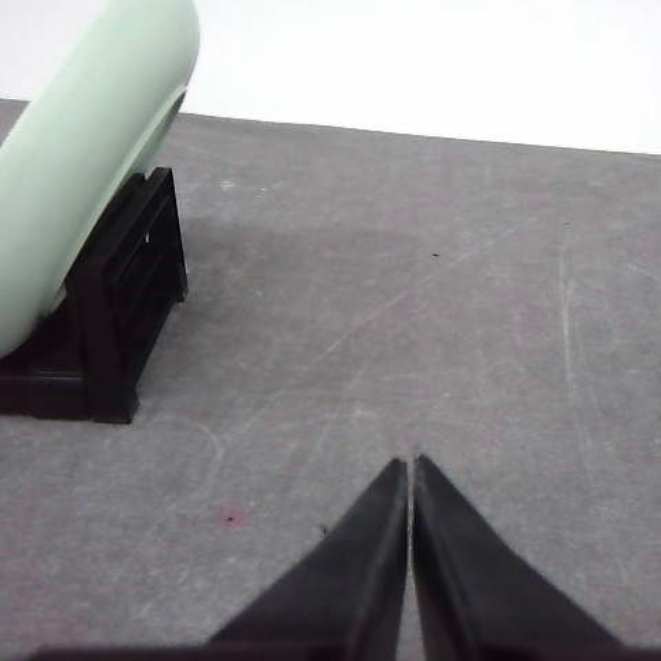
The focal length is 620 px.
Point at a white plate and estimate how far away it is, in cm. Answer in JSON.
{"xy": [95, 130], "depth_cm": 20.5}
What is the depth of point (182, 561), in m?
0.23
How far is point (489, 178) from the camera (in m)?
0.60
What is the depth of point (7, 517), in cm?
23.8
